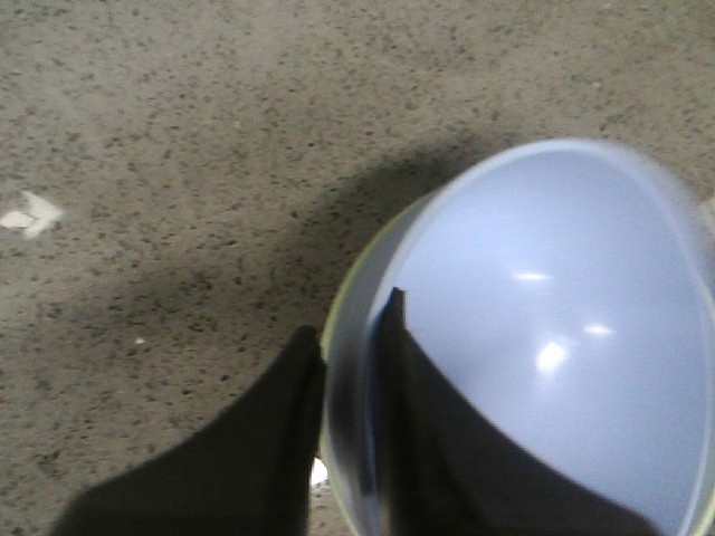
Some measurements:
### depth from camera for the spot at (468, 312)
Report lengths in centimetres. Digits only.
17.4

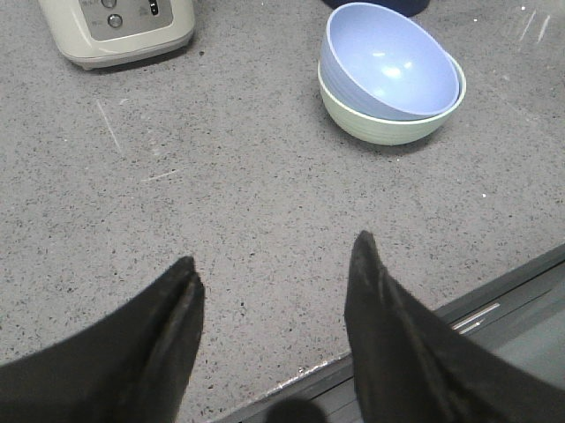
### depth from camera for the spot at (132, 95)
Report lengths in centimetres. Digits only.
45.2

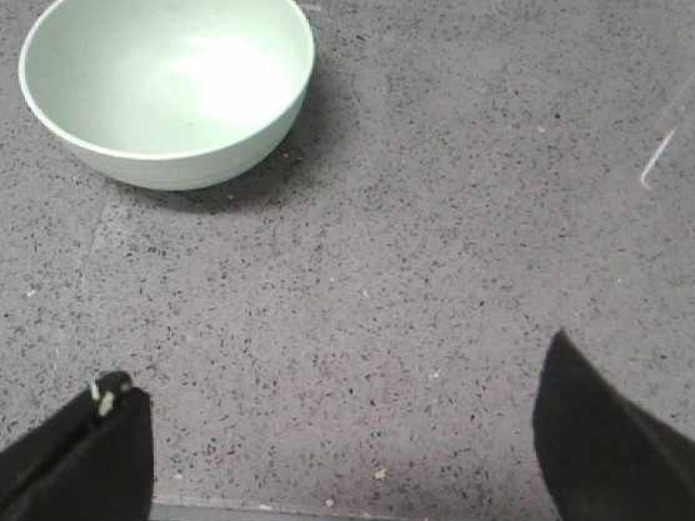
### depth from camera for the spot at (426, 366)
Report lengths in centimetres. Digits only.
26.9

